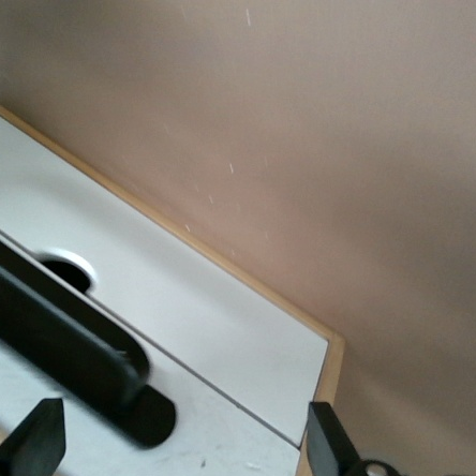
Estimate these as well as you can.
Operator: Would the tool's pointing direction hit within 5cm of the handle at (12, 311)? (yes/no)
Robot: no
